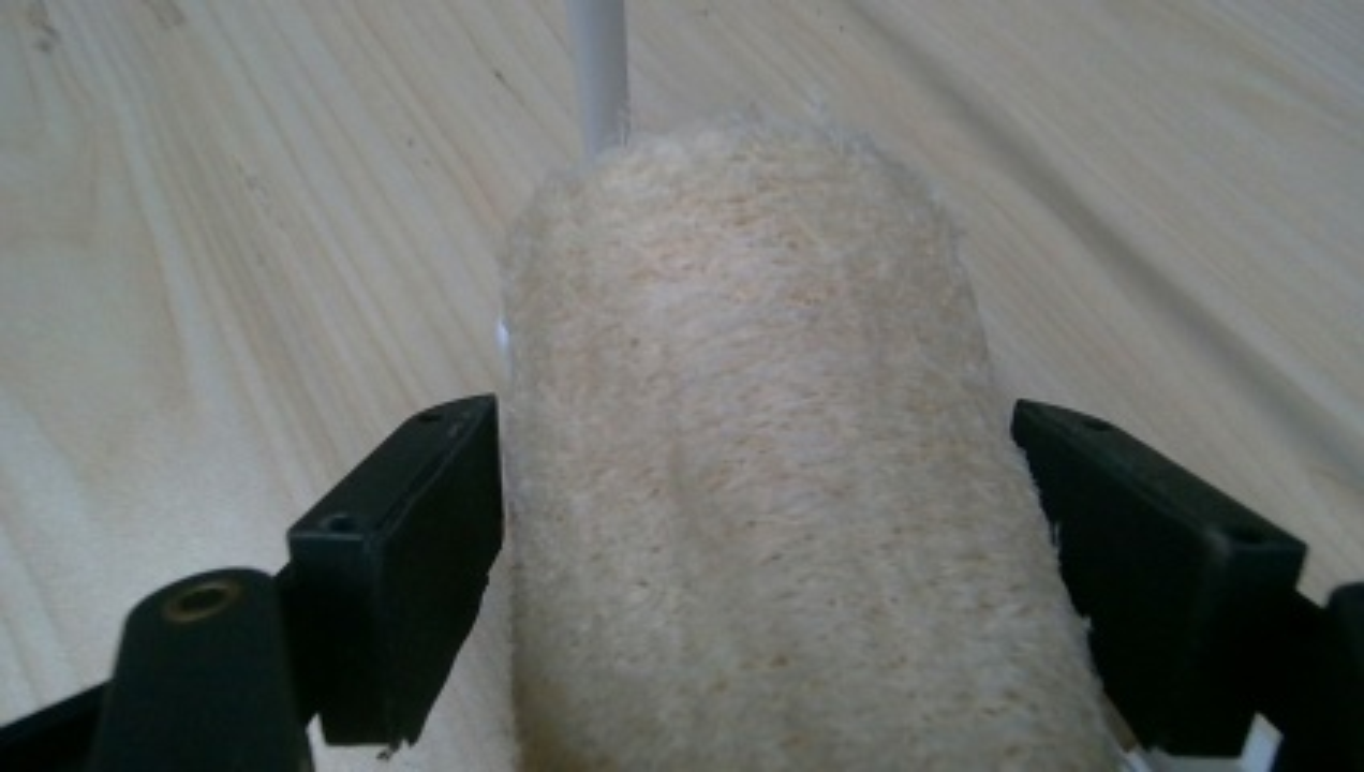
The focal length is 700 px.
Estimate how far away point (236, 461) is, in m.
0.126
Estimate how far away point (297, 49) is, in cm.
16.6
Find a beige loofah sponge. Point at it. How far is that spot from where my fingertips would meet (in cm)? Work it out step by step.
Where the fingertips would meet: at (736, 426), depth ≈ 11.2 cm
Beige loofah sponge: at (792, 606), depth ≈ 6.1 cm
Forward = object depth - fingertip depth = 6.1 - 11.2 = -5.1 cm
Right of the fingertips ≈ 0.1 cm
Down from the fingertips ≈ 1.3 cm
Distance = √(forward² + right² + down²) = √((-5.1)² + 0.1² + 1.3²) = 5.3 cm
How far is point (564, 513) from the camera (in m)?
0.070
